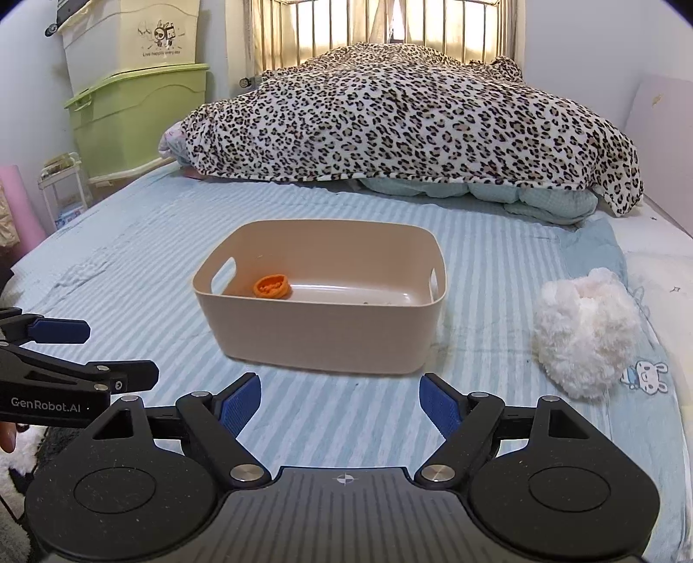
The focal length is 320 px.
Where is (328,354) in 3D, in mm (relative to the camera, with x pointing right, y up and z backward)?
(-19, -58, -363)

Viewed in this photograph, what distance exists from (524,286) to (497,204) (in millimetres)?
421

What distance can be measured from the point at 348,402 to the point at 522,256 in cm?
49.8

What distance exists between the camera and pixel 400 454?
1.010 ft

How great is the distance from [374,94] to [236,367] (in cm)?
74.2

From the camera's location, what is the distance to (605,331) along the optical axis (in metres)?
0.29

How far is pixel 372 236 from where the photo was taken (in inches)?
18.90

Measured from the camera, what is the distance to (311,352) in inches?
14.36

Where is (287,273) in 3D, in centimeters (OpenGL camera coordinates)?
(-9.7, 5.0, -52.9)

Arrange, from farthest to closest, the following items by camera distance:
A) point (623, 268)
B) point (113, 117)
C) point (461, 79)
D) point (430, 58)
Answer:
point (430, 58)
point (113, 117)
point (461, 79)
point (623, 268)

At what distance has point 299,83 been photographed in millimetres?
847

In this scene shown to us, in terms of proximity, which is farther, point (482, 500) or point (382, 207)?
point (382, 207)

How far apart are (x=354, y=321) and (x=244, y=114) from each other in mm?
900

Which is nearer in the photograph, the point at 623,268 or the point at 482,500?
the point at 482,500

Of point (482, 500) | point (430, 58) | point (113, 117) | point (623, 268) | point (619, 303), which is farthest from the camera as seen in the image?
point (430, 58)

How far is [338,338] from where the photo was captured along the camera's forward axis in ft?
1.12

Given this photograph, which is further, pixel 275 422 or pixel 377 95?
pixel 377 95

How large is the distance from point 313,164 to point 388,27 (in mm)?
1530

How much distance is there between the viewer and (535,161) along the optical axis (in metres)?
0.65

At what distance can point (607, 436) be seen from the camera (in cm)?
28.4

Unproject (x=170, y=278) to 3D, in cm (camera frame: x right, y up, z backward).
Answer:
(-33.4, 4.7, -55.2)

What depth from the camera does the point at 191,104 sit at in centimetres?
126.5

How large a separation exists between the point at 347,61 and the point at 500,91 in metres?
0.95
